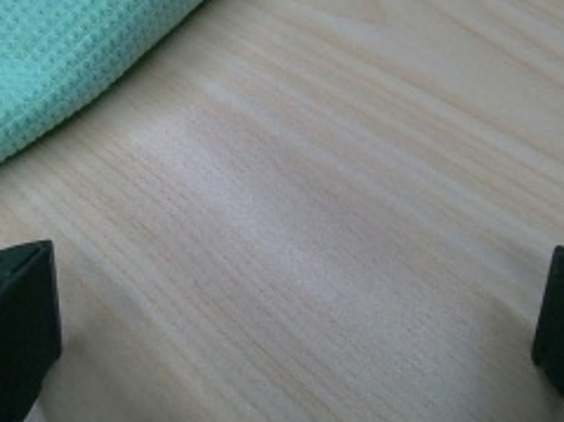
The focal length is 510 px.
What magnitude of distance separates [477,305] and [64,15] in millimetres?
110

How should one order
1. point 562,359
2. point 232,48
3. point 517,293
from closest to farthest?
point 562,359
point 517,293
point 232,48

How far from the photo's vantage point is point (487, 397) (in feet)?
0.315

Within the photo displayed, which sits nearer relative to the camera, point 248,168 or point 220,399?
point 220,399

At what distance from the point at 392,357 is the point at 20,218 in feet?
0.272

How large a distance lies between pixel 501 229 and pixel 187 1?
9.4cm

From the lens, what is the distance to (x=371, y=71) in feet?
0.438

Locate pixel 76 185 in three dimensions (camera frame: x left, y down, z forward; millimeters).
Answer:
(46, -6, 112)

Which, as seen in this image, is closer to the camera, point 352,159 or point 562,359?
point 562,359

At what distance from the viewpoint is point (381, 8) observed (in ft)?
0.476

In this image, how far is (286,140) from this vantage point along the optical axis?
4.79 inches

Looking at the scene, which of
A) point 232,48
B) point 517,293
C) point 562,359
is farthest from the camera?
point 232,48

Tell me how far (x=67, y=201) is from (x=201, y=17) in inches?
2.52

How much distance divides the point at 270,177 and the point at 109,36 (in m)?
0.050

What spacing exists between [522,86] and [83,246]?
0.113m

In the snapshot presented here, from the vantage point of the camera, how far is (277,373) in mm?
96

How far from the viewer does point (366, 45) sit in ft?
0.452

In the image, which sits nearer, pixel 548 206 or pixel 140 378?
pixel 140 378

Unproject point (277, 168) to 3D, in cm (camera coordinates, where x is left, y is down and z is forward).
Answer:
(0.1, -1.0, 11.8)

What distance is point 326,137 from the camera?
12.3cm

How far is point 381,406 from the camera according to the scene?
0.308 feet

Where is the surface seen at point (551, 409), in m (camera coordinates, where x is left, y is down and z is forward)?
(-0.049, 0.036, 0.096)

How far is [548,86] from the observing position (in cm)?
13.5
